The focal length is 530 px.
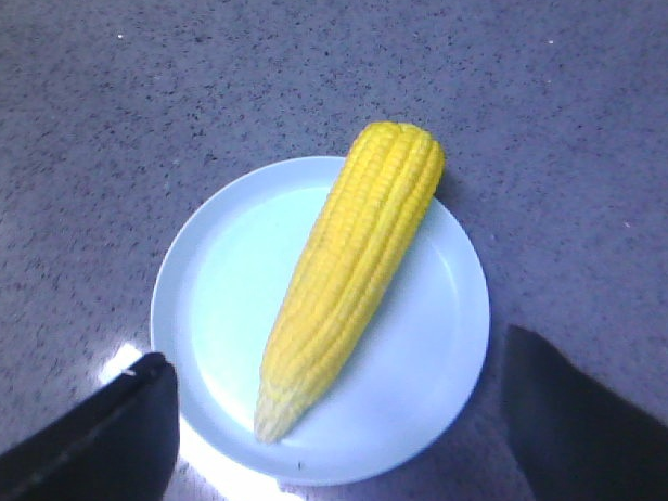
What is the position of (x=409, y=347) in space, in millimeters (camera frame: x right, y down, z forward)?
(43, 55, 303)

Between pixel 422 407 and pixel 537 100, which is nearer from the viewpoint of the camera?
pixel 422 407

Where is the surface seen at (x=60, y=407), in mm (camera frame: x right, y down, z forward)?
(-154, 88, 304)

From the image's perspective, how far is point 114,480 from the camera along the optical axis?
0.088 meters

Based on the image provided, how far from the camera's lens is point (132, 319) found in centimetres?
31.7

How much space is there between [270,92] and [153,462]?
295 millimetres

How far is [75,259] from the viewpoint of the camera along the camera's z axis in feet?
1.080

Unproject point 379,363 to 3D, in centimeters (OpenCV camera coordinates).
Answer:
(2.5, 6.4, 30.4)

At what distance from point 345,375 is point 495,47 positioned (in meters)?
0.240

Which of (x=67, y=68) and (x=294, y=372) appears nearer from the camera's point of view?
(x=294, y=372)

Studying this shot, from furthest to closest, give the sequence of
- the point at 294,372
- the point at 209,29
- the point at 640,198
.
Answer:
the point at 209,29
the point at 640,198
the point at 294,372

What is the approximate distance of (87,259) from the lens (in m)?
0.329

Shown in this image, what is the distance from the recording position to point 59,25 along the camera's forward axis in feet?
1.252

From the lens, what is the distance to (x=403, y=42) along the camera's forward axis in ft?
1.202

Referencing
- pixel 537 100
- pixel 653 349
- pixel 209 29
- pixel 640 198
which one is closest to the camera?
pixel 653 349

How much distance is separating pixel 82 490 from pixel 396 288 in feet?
0.814

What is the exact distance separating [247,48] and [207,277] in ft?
0.540

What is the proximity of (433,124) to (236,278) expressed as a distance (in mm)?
160

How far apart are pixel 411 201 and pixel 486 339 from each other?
0.275 feet

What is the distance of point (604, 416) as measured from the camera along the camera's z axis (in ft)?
0.272

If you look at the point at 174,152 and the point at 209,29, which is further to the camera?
the point at 209,29

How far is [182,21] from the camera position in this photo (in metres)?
0.379

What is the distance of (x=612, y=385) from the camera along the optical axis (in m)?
0.297
